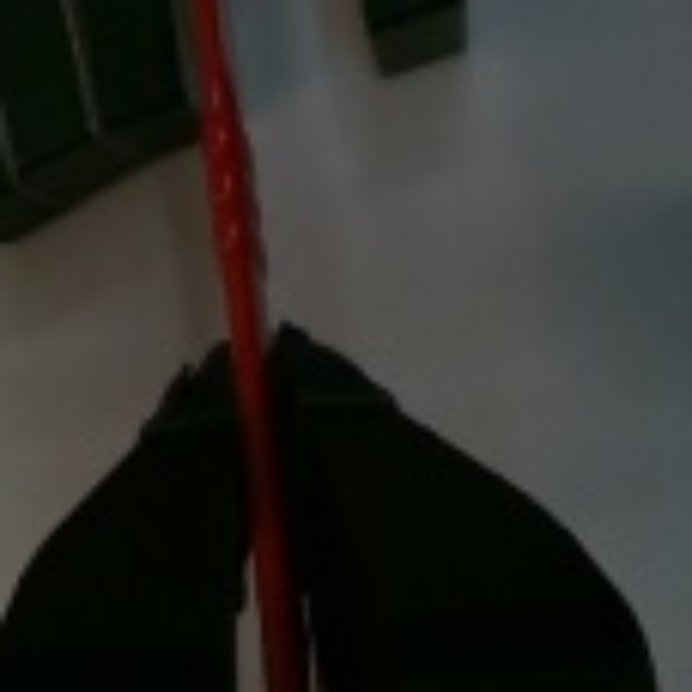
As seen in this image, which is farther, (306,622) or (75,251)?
(75,251)

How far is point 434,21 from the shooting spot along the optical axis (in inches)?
8.29

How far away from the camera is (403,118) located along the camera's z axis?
0.783 feet

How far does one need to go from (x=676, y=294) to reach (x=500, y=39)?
6.1cm

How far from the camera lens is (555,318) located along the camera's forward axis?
23.4cm

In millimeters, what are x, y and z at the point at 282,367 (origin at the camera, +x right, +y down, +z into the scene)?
(-8, 2, 121)

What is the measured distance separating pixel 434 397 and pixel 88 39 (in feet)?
0.344

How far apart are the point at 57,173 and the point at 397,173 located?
0.274 feet

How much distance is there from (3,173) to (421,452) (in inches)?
5.71

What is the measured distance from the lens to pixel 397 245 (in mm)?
239

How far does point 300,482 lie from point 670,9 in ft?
0.529

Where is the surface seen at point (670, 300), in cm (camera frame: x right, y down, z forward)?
(7.4, -0.8, 23.0)

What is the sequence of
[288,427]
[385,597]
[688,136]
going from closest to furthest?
1. [385,597]
2. [288,427]
3. [688,136]

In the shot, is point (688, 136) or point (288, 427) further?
point (688, 136)

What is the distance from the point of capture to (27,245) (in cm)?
25.3

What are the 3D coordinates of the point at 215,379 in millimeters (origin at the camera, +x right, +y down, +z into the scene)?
(-16, 3, 117)

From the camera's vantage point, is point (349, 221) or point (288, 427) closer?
point (288, 427)

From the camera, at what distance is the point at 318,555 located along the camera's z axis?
0.337 ft

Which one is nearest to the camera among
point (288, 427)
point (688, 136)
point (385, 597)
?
point (385, 597)

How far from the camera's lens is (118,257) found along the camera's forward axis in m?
0.249

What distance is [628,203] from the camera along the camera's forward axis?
231 millimetres

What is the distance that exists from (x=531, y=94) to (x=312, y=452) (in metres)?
0.150

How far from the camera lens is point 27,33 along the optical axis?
8.23 inches
